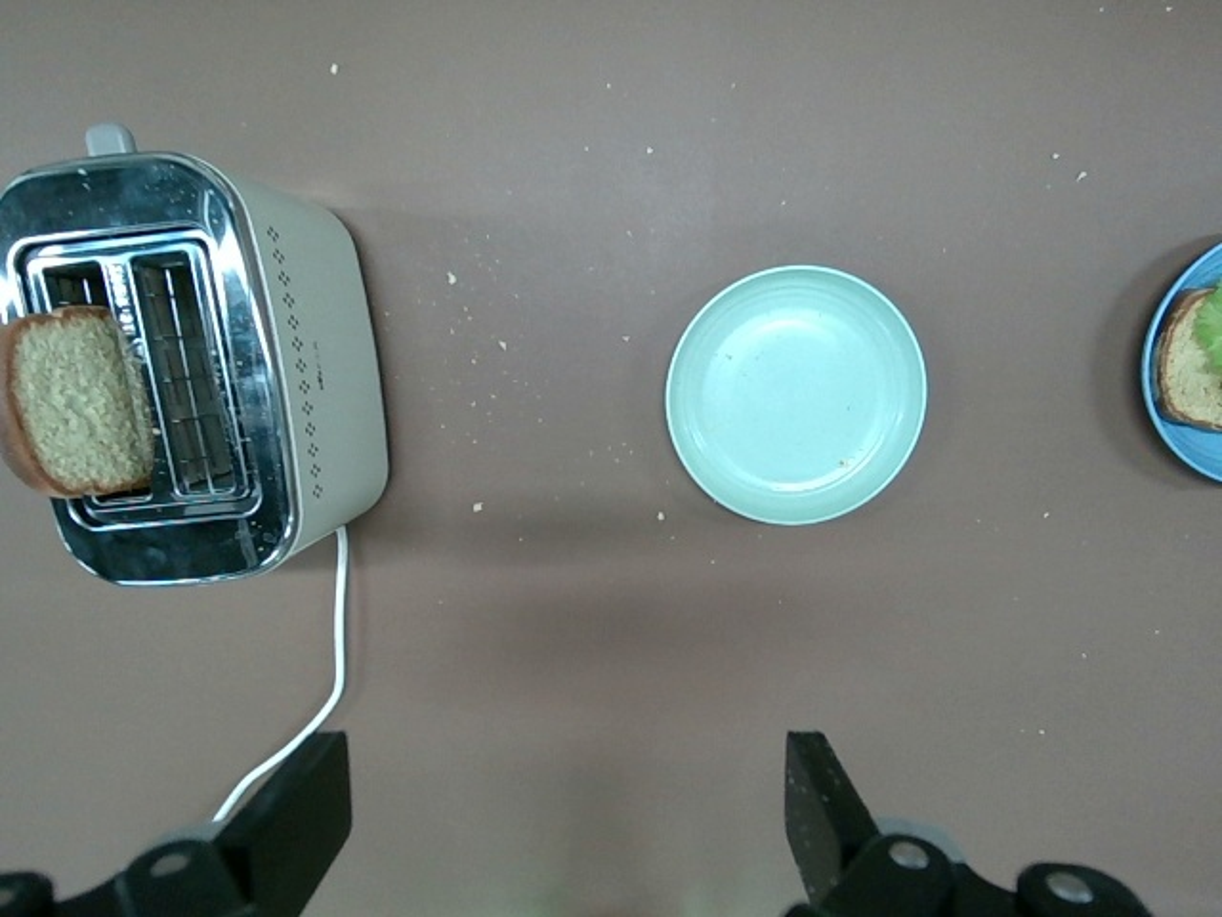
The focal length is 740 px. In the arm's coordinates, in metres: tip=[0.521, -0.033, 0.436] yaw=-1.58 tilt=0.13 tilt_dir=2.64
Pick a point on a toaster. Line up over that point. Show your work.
Toaster: at (226, 277)
Spot straight below the gripper: (637, 432)
Gap right in the picture ≈ -0.221 m
Gap up in the picture ≈ 0.120 m
Picture right, in the arm's axes = (cos(yaw), sin(yaw)) = (cos(-1.58), sin(-1.58)) = (-0.009, -1.000)
Picture up, in the arm's axes = (-sin(yaw), cos(yaw)) = (1.000, -0.009)
Move = gap right × picture right + gap up × picture up = -0.221 × (-0.009, -1.000) + 0.120 × (1.000, -0.009) = (0.122, 0.220) m
Target = tip + move = (0.521, -0.033) + (0.122, 0.220) = (0.643, 0.187) m
Distance to move = √(0.122² + 0.220²) = 0.252 m
Lined up to begin with (within 0.02 m)? 0.252 ≥ 0.02, so no
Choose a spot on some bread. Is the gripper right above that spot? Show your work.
Bread: at (73, 400)
Spot straight below the gripper: (637, 432)
Gap right in the picture ≈ -0.305 m
Gap up in the picture ≈ 0.056 m
Picture right, in the arm's axes = (cos(yaw), sin(yaw)) = (cos(-1.58), sin(-1.58)) = (-0.009, -1.000)
Picture up, in the arm's axes = (-sin(yaw), cos(yaw)) = (1.000, -0.009)
Move = gap right × picture right + gap up × picture up = -0.305 × (-0.009, -1.000) + 0.056 × (1.000, -0.009) = (0.059, 0.304) m
Target = tip + move = (0.521, -0.033) + (0.059, 0.304) = (0.580, 0.271) m
Distance to move = √(0.059² + 0.304²) = 0.310 m
Lined up (within 0.02 m)? 0.310 ≥ 0.02, so no
